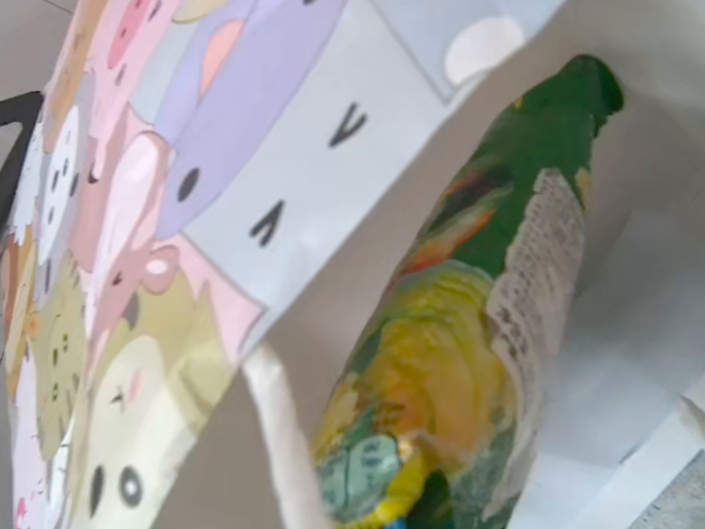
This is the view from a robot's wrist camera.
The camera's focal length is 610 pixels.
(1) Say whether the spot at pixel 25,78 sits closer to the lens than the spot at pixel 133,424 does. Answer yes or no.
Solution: No.
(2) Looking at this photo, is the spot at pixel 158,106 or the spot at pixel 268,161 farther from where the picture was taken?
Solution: spot at pixel 158,106
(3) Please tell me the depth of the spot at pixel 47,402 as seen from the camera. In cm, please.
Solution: 16.2
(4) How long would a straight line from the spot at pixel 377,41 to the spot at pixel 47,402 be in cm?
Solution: 13.0
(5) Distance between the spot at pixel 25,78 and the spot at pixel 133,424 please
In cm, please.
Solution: 53.6
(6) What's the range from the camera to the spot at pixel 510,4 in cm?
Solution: 7.5
